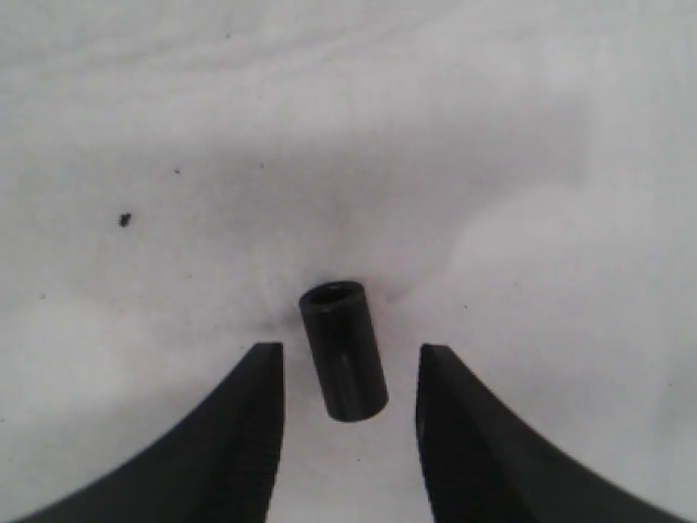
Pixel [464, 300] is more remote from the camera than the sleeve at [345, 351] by 0.9 inches.
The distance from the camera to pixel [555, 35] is 6.1 inches.
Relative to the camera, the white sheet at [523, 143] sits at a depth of 6.3 inches.
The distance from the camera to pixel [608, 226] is 7.0 inches.
